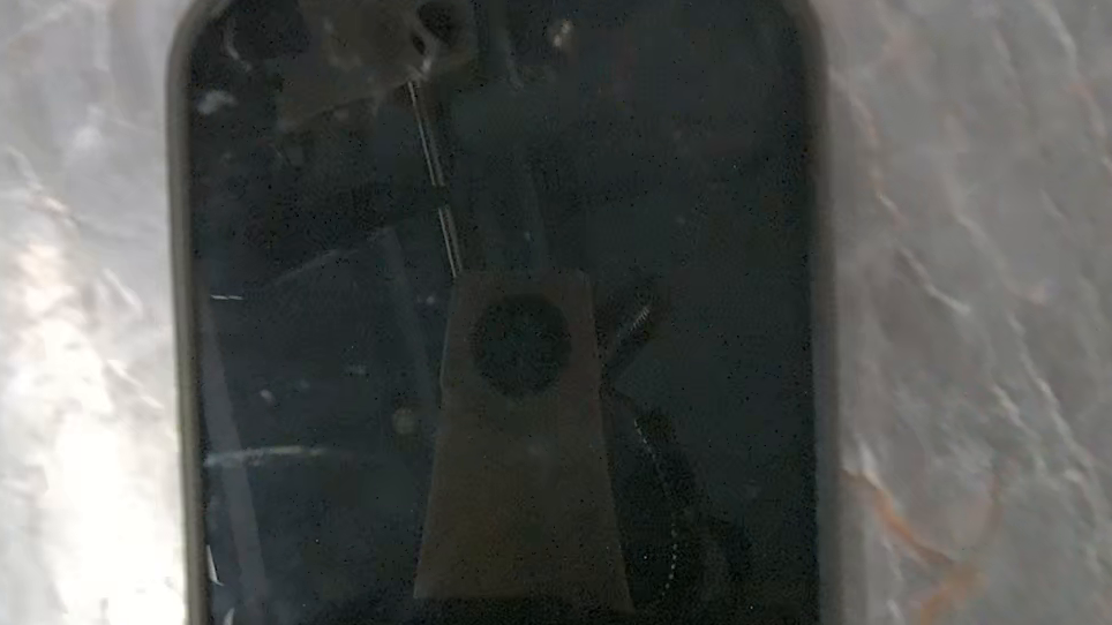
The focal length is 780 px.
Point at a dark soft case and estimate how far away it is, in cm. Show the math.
Position in the image: (190, 296)
Edges: (185, 522), (836, 496)
Size in pixels = √((836 − 185)² + (522 − 496)²) = 652 px
Actual size ≈ 7.8 cm
Distance from the camera = focal length × actual size ÷ size in pixels = 780 × 7.8 ÷ 652 = 9.3 cm
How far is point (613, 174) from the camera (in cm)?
9.3
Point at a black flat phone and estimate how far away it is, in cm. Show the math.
Position in the image: (505, 414)
Edges: (189, 525), (817, 507)
Size in pixels = √((817 − 189)² + (525 − 507)²) = 628 px
Actual size ≈ 7.5 cm
Distance from the camera = focal length × actual size ÷ size in pixels = 780 × 7.5 ÷ 628 = 9.3 cm
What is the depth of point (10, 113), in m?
0.098
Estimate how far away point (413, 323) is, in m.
0.092
